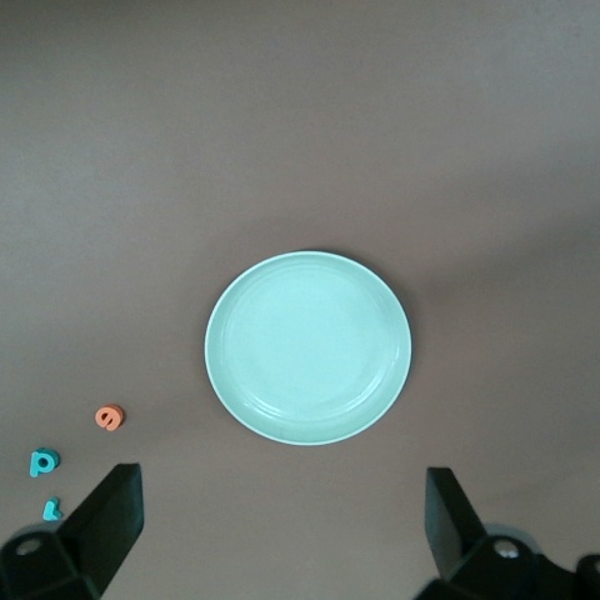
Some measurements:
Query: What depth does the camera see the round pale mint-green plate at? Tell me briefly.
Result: About 48.7 cm from the camera.
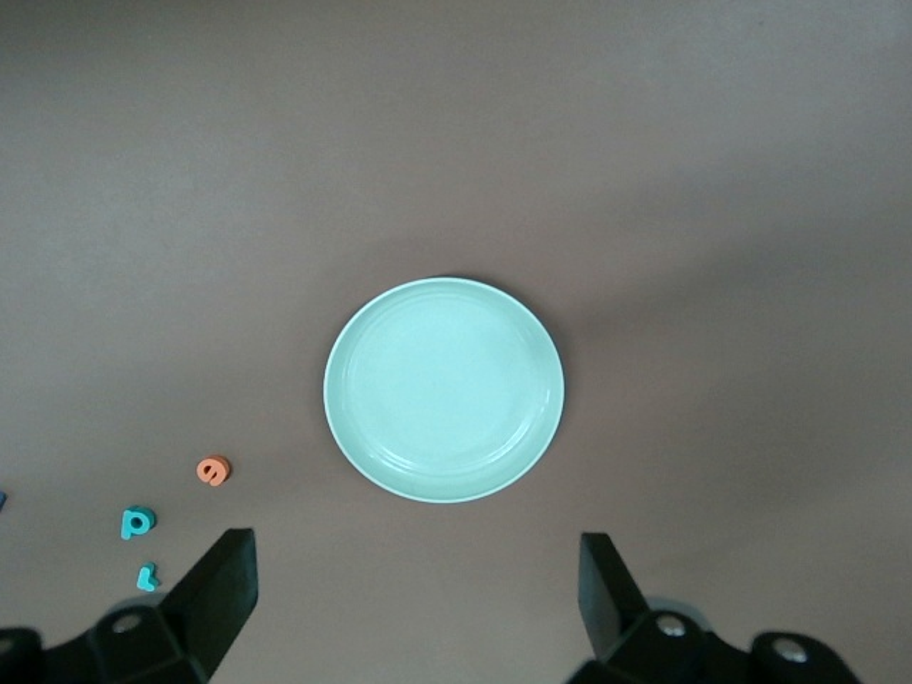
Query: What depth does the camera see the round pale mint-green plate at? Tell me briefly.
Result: About 47.4 cm from the camera.
